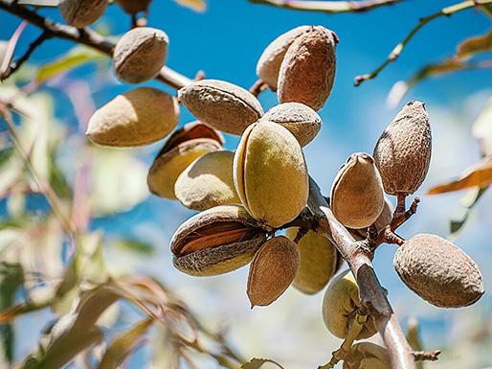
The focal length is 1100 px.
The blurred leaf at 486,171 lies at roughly 45.7 cm from the camera.
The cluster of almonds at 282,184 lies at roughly 40.4 cm from the camera.
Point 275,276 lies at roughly 41.7 cm from the camera.
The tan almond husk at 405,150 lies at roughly 41.0 cm from the camera.
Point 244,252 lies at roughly 42.3 cm from the camera.
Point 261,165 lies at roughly 40.4 cm from the camera.
